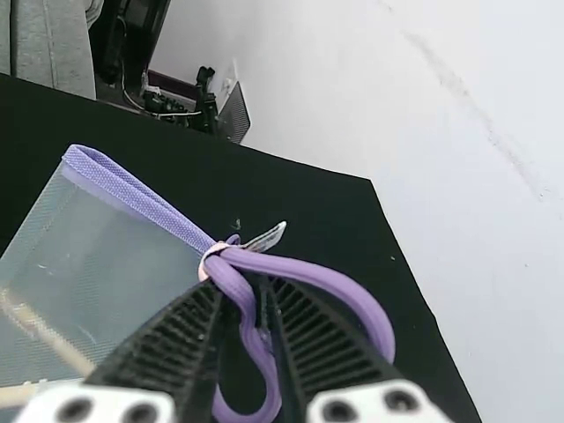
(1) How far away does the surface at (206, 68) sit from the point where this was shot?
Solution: 1.823 m.
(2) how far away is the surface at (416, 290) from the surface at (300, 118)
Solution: 0.607 m.
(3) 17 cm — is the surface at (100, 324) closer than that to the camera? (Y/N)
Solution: N.
